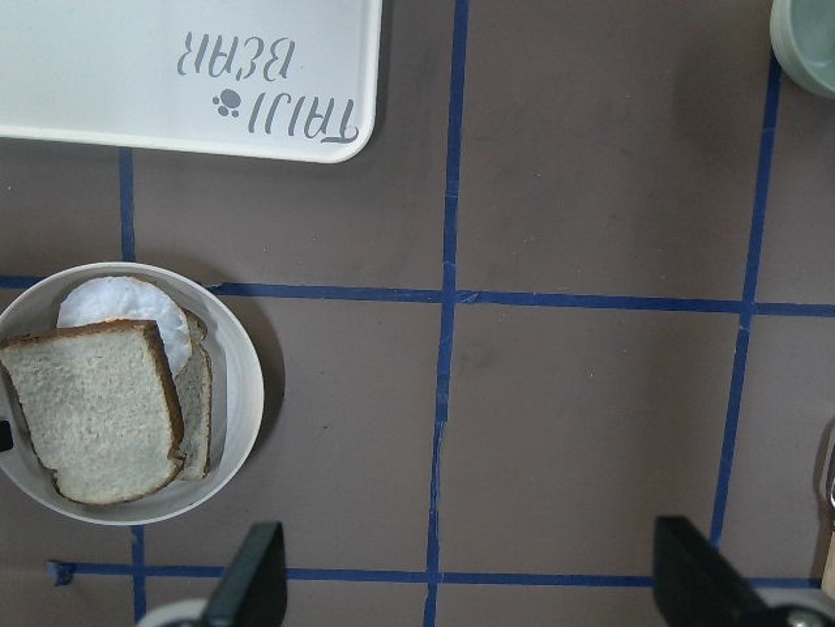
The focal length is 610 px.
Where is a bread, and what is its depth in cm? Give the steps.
Pixel: (94, 384)
Opposite edges: (74, 328), (125, 501)
Span in pixels = √((125 − 74)² + (501 − 328)²) = 180 px
True span ≈ 13.6 cm
Depth = focal length × true span / span in pixels = 610 × 13.6 / 180 = 46.1 cm
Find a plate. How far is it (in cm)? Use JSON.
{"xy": [33, 312], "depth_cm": 45.3}
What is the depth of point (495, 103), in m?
0.45
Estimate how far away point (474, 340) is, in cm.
47.7
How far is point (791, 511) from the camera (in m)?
0.51
